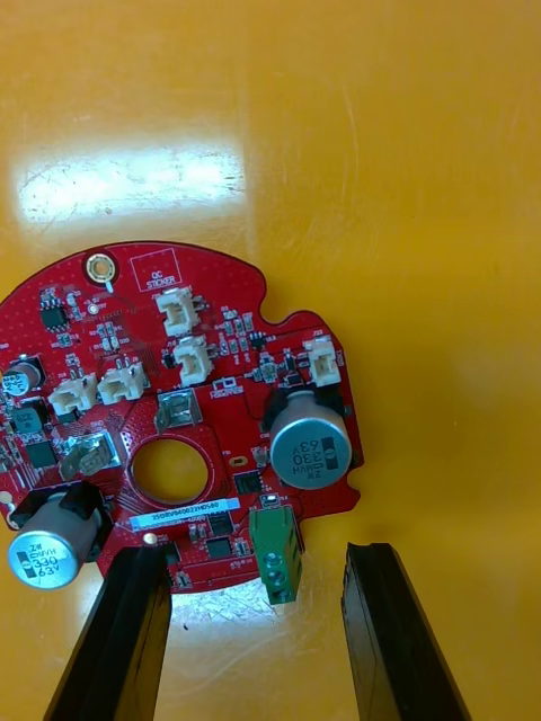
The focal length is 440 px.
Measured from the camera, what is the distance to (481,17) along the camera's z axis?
9.5 cm

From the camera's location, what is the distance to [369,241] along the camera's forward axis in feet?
0.336

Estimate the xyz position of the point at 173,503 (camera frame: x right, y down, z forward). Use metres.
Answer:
(-0.021, 0.038, 0.109)

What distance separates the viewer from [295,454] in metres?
0.091

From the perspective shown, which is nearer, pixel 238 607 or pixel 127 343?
pixel 127 343

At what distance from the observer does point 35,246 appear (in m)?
0.107

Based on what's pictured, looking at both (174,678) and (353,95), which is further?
(174,678)

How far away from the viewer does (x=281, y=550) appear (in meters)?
0.097

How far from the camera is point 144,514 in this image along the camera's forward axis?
0.109 metres

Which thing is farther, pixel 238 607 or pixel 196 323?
pixel 238 607

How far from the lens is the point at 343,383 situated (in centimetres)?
10.1

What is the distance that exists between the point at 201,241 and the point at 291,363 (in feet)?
0.118

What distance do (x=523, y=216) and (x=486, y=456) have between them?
2.26 inches

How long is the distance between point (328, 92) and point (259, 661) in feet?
0.476

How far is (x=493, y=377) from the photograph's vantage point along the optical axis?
0.346 feet

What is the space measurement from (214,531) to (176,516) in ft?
0.034

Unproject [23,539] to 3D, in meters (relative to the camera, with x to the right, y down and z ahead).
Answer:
(-0.050, 0.040, 0.093)
